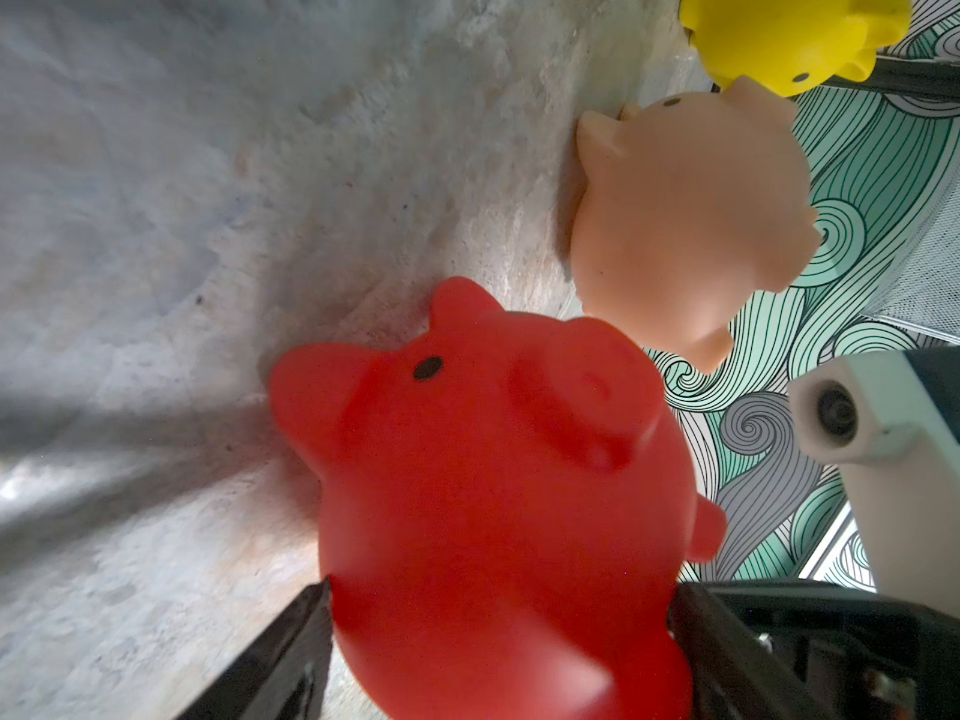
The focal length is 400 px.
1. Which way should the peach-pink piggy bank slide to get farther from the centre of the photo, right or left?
Right
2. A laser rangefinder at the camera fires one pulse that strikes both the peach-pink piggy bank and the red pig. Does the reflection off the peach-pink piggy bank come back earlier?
No
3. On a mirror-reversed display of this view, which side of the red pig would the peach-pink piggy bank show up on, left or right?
Left
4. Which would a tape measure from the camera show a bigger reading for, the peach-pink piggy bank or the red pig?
The peach-pink piggy bank
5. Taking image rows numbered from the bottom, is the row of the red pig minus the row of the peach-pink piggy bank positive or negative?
Negative
